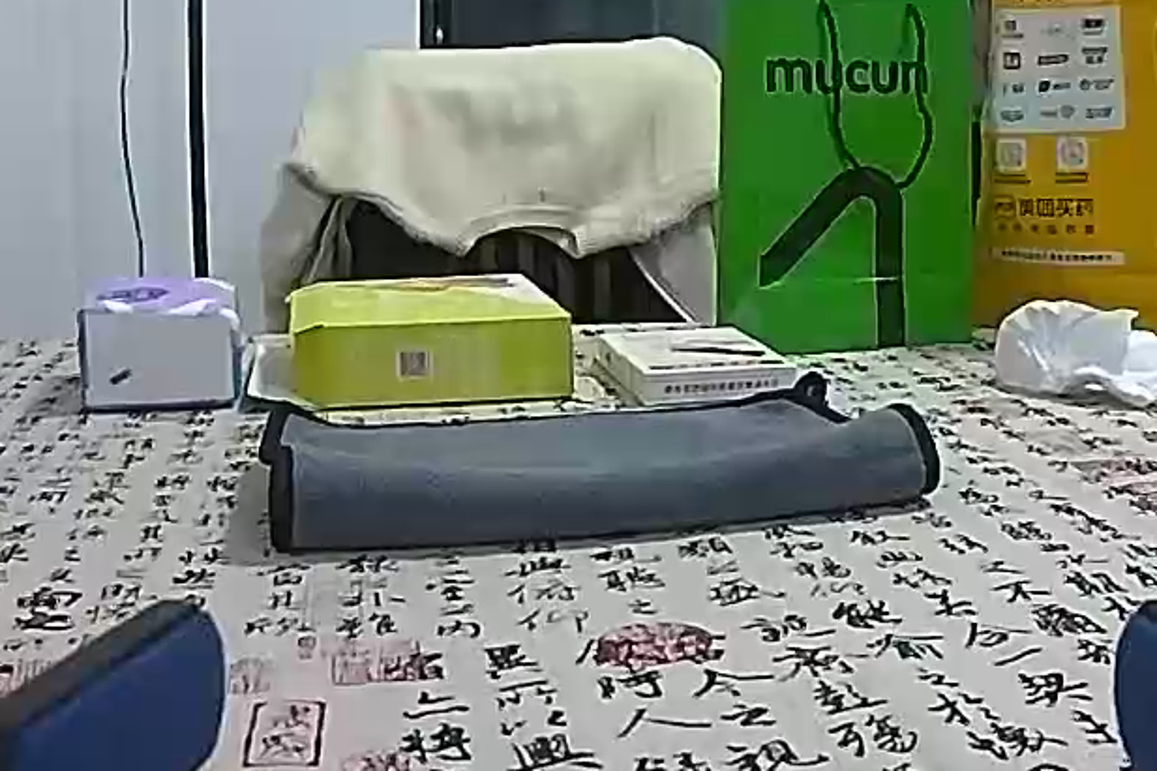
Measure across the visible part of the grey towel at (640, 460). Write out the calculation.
Real size: about 28.5 cm
Endpoints: (271, 484), (933, 442)
Size in pixels = sqrt((933 - 271)^2 + (484 - 442)^2) = 663 px
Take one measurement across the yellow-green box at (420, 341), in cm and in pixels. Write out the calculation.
Real size: about 16.7 cm
Endpoints: (291, 347), (570, 335)
Size in pixels = sqrt((570 - 291)^2 + (347 - 335)^2) = 279 px
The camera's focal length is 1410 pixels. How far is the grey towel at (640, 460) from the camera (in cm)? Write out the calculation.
Distance from the camera = focal length * real size / size in pixels = 1410 * 28.5 / 663 = 60.6 cm
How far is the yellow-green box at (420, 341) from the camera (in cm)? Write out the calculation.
Distance from the camera = focal length * real size / size in pixels = 1410 * 16.7 / 279 = 84.4 cm
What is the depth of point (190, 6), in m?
2.027
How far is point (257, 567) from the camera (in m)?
0.530
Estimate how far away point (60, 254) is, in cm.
192.6
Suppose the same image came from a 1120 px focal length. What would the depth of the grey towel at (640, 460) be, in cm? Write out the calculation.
Distance from the camera = focal length * real size / size in pixels = 1120 * 28.5 / 663 = 48.1 cm
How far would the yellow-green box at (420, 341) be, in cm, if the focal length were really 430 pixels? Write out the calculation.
Distance from the camera = focal length * real size / size in pixels = 430 * 16.7 / 279 = 25.7 cm
